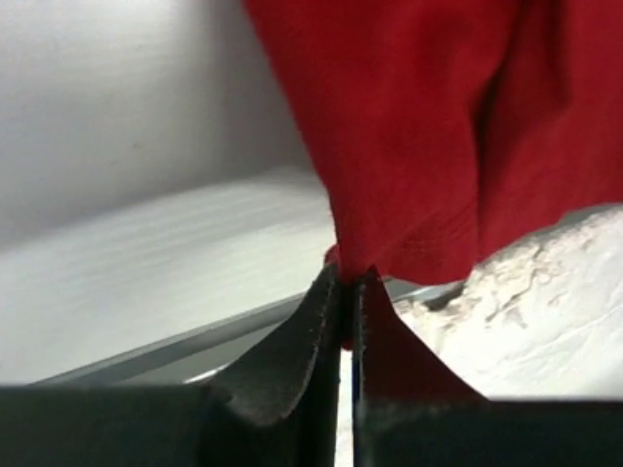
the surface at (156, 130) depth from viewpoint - 0.152 m
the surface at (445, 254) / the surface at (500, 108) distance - 0.049 m
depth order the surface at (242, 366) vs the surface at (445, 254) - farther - the surface at (445, 254)
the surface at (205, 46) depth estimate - 0.145 m
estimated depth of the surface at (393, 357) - 0.091 m
